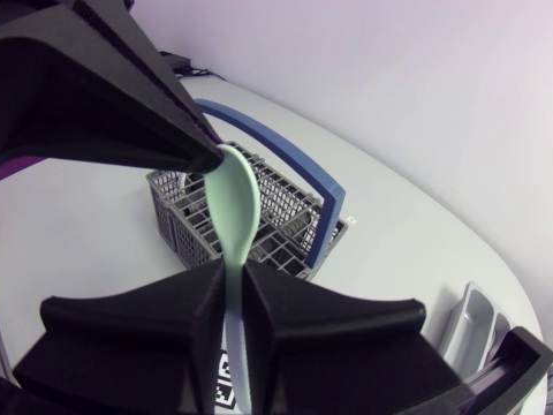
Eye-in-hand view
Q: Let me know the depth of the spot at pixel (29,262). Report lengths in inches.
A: 11 in.
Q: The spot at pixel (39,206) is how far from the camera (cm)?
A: 35 cm.
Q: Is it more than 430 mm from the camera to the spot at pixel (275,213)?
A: No.
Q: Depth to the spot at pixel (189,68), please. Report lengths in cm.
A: 92 cm.
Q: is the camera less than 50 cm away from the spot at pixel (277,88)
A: No.
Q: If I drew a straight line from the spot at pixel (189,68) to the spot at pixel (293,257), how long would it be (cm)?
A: 97 cm.
